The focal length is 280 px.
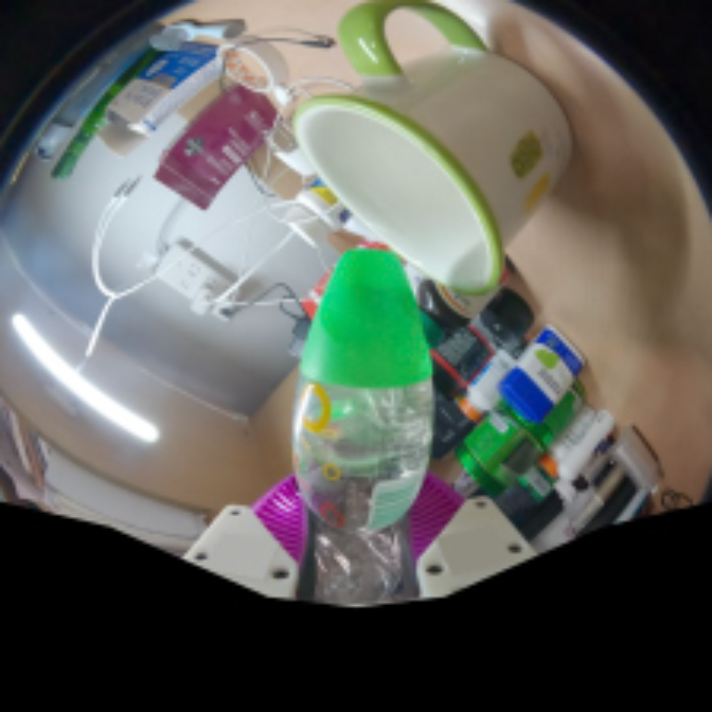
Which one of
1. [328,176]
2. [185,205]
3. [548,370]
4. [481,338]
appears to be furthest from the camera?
[185,205]

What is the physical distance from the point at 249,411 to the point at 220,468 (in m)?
0.344

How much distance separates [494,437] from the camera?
0.286m

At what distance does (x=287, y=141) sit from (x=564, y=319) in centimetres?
35.6

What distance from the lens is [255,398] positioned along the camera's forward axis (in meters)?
0.694

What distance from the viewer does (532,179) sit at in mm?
62

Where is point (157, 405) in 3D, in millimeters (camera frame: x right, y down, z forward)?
(-322, 82, 358)

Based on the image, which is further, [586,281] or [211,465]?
[211,465]

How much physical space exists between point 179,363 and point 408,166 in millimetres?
627

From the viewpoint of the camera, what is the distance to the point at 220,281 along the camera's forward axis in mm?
492

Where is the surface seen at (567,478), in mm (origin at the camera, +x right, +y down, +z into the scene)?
(254, 149, 233)

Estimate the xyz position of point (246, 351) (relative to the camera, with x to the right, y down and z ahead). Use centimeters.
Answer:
(-25.4, -0.8, 60.9)

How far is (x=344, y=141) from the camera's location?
10.1cm

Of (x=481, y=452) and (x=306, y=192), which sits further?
(x=481, y=452)

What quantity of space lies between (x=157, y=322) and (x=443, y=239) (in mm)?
590

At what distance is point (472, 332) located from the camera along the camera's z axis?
0.355 m

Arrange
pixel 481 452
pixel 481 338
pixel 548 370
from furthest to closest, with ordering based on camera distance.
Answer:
pixel 481 338, pixel 481 452, pixel 548 370

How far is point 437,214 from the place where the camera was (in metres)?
0.126

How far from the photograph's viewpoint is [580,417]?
26.0 cm

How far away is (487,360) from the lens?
35.8 cm

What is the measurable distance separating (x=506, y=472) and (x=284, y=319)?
52.6 centimetres

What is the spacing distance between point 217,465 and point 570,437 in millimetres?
505
